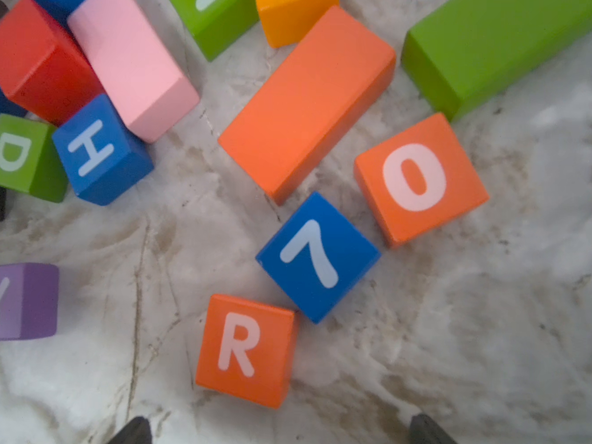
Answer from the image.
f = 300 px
1. Which side of the image, right or left, is nearer to the orange brick at (416, 175)?
right
2. If you cut the picture in two and binned the half without the orange brick at (416, 175), which half, left or right, did you bin?
left
3. Trading the positions of the block at (333, 77) and the green brick at (22, 166), which of them, the block at (333, 77) or the green brick at (22, 166), moves to the right?
the green brick
4. Answer false or true: in the wrist camera view, the gripper is to the right of the green brick at (22, 166).
true
